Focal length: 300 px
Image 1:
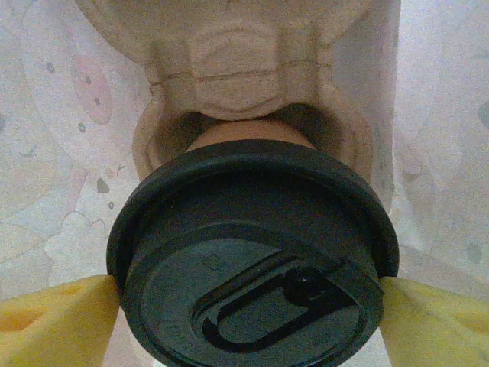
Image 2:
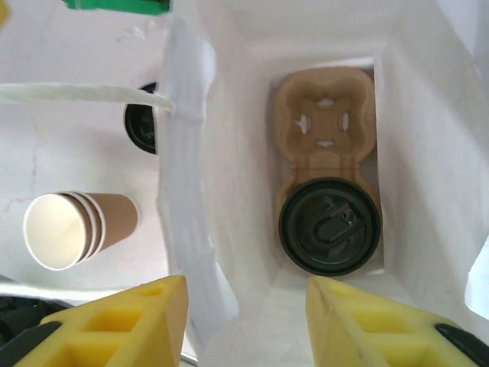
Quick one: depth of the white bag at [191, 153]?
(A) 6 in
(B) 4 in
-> A
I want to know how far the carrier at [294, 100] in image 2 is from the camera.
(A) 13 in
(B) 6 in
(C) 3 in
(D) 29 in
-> A
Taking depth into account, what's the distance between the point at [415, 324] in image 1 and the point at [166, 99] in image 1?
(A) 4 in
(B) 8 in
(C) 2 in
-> A
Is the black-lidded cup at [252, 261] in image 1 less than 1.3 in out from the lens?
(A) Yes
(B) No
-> B
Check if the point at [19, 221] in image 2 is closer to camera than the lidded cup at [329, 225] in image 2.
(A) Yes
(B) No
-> B
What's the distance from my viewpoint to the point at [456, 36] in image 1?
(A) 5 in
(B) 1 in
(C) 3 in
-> A
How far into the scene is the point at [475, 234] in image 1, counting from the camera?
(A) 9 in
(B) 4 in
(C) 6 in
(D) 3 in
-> C
